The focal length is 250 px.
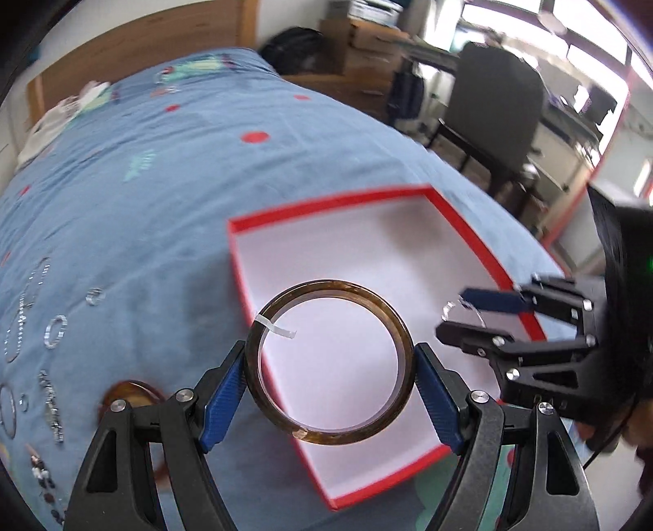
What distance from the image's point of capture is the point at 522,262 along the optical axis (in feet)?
0.831

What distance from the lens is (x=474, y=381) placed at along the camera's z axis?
17.1cm

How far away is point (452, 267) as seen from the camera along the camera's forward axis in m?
0.230

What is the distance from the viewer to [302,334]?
17.7 centimetres

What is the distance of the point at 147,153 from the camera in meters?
0.307

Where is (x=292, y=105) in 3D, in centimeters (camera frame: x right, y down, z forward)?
(-9.2, -39.9, 47.8)

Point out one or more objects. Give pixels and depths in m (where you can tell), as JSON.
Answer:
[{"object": "dark chair", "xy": [495, 102], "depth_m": 0.587}, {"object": "amber bangle", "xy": [122, 392]}, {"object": "brown translucent bangle", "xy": [402, 339]}, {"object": "small white tag", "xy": [274, 326], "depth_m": 0.107}]

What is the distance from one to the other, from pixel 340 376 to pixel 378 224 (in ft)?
0.505

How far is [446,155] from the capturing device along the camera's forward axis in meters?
1.542

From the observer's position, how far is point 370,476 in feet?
0.409

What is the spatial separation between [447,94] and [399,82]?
15.72 inches

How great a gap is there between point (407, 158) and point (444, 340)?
0.313m

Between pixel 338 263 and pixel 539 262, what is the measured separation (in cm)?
29.2

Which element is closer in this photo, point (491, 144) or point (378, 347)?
point (378, 347)

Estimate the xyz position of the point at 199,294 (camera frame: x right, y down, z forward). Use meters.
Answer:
(-0.104, 0.013, 0.178)

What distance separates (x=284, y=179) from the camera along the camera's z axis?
0.277 meters

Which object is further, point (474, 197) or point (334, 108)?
point (334, 108)

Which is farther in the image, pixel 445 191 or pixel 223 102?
pixel 223 102
